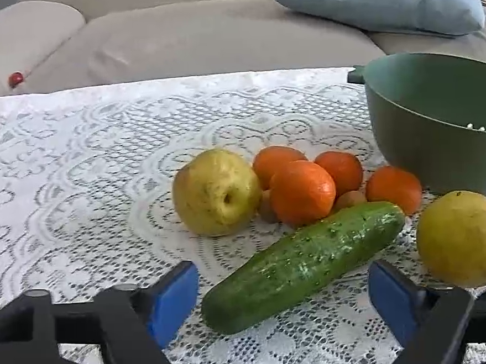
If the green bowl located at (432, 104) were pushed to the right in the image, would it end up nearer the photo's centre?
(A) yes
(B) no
(B) no

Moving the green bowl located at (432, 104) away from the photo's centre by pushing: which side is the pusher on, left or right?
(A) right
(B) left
(B) left

